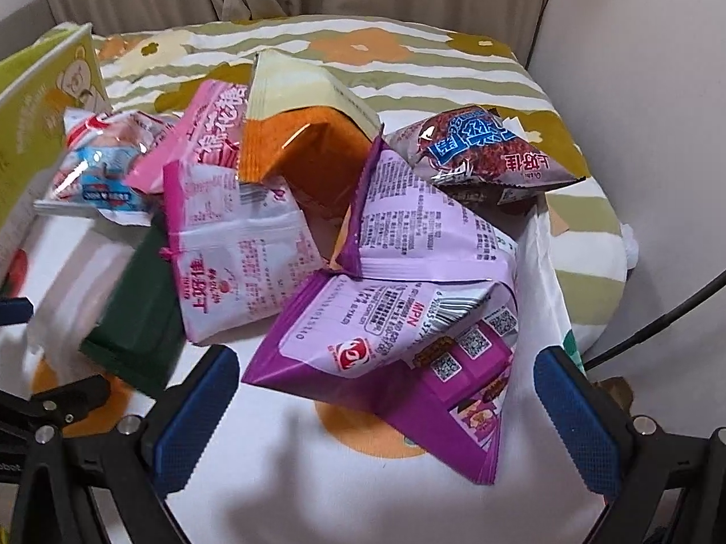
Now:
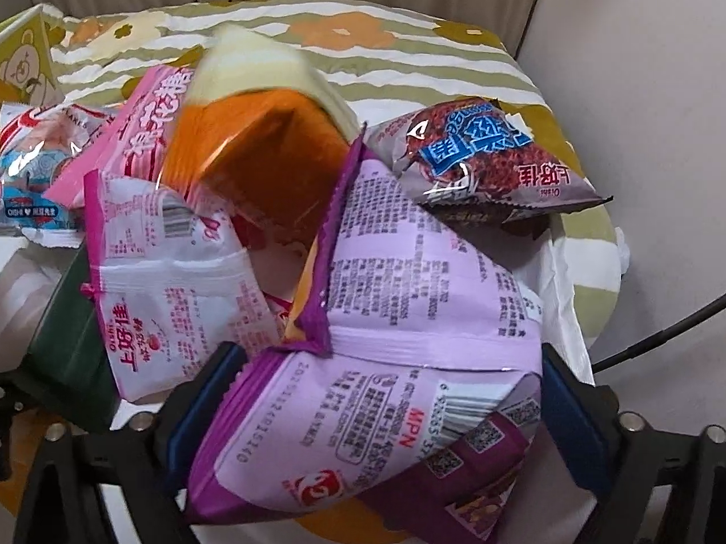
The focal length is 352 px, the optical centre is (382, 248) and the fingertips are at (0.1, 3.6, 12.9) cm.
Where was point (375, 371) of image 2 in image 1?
[391, 284]
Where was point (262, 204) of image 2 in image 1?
[310, 191]
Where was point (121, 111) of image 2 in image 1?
[179, 119]
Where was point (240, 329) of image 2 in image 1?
[297, 268]
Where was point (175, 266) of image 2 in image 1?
[249, 224]
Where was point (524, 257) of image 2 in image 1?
[517, 229]
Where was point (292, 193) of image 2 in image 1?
[331, 181]
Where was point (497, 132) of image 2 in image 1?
[487, 130]
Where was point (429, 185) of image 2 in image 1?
[436, 172]
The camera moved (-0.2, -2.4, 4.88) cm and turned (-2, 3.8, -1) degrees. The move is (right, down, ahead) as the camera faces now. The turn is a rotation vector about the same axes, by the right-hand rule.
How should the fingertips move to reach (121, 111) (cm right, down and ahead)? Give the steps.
In image 1: (179, 119)
Lens distortion: too large to triangulate
Estimated depth ≈ 15.4 cm
Right of the camera ≈ -15.5 cm
Down from the camera ≈ -8.2 cm
From the fingertips = (right, down, depth) − fingertips = (-15.5, -8.2, 15.4) − (0.1, 3.6, 12.9) = (-15.6, -11.8, 2.5) cm
Would closing now pinch that exact spot? no
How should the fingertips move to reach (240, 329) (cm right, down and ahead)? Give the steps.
In image 1: (297, 268)
Lens distortion: small
Corrected for the turn = (297, 268) rotated by (2, -3.8, 1) degrees = (272, 254)
Disparity in y = 254 − 329 = -75 px
Pixels from centre = 254 − 248 = 6 px
Depth = (focal length × move down − pixels from centre × move ahead) / disparity = (352 × (-2.4) − 6 × 4.88) / (-75) = (-844.8 − 29.28) / (-75) = -874.08 / (-75) = 11.7 cm
Right of the camera ≈ -5.1 cm
Down from the camera ≈ 2.9 cm
From the fingertips = (right, down, depth) − fingertips = (-5.1, 2.9, 11.7) − (0.1, 3.6, 12.9) = (-5.2, -0.7, -1.2) cm
Would closing now pinch that exact spot? no
